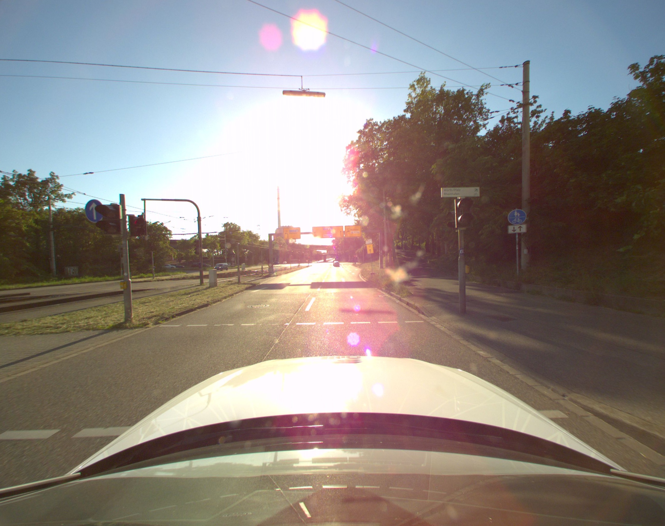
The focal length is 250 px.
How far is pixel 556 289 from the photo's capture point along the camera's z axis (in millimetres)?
7660

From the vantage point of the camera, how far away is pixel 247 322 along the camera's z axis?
6.46 metres

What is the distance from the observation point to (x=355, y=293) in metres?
12.1

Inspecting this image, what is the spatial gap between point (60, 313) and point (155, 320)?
490 centimetres

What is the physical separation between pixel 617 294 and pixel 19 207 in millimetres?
55659

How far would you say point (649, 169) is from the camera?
721cm

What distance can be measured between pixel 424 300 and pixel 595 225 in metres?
9.78

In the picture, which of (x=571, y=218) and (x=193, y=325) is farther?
(x=571, y=218)

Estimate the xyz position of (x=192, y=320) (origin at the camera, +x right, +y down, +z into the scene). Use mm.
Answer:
(-3987, 1593, 6849)

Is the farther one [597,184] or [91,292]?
[91,292]

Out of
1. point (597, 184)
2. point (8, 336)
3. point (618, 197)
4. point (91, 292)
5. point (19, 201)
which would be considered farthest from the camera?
point (19, 201)

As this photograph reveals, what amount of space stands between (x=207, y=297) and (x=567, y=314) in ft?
40.3

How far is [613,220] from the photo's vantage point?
37.7 ft

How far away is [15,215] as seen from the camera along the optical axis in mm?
28059

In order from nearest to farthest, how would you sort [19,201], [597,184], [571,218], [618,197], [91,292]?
[618,197]
[597,184]
[571,218]
[91,292]
[19,201]

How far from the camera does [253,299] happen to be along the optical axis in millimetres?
10561

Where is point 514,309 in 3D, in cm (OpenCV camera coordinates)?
(461, 122, 649)

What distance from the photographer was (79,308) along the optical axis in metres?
9.52

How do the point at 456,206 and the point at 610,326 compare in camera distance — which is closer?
the point at 610,326

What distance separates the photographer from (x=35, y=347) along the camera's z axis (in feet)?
15.8

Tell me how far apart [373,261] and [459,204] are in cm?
6042

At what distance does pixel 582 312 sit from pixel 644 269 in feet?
12.0

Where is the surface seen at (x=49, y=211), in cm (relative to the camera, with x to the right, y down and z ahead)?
(-3867, -659, 3347)
